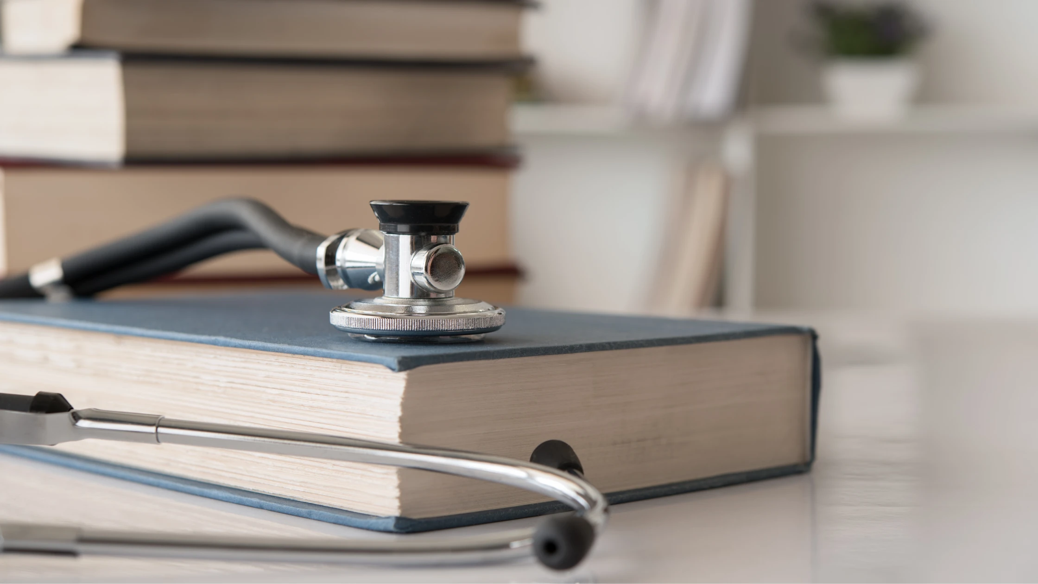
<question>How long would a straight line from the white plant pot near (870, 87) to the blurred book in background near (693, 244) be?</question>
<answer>About 0.28m.</answer>
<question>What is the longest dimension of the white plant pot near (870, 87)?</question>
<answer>Best guess, 0.11m.</answer>
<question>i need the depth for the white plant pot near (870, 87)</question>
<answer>2.19m from the camera.</answer>
